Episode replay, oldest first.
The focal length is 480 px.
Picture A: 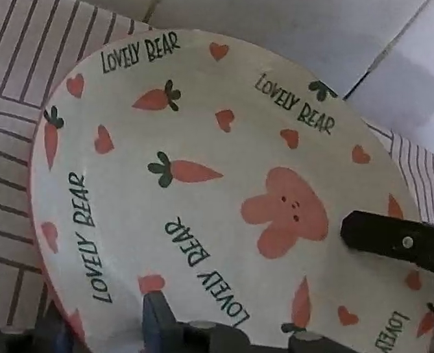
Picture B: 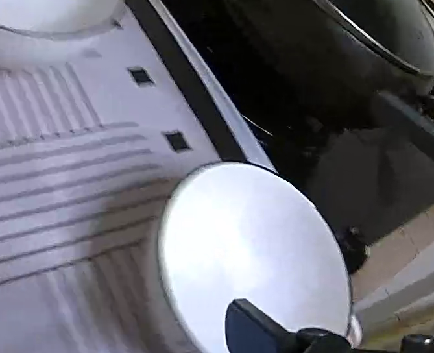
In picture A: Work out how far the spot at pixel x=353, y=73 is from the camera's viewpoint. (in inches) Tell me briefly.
It's roughly 12.6in from the lens.
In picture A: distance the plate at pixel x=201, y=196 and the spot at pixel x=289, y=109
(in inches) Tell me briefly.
It comes to 3.1in.
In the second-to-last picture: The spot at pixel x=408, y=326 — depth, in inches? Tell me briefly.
Roughly 8.2in from the viewpoint.
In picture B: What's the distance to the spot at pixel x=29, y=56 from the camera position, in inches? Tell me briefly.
9.7in or so.
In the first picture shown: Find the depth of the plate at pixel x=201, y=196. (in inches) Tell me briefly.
The plate at pixel x=201, y=196 sits about 8.4in away.
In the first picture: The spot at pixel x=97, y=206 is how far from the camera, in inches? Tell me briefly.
Roughly 7.1in.
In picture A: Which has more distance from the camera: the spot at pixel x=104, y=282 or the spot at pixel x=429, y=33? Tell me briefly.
the spot at pixel x=429, y=33
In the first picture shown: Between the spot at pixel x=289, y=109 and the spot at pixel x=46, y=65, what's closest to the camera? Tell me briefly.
The spot at pixel x=46, y=65, it seems.
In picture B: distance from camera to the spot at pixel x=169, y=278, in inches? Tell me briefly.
That's 7.7in.
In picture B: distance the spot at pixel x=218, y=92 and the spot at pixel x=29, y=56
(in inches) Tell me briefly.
About 6.6in, straight-line.
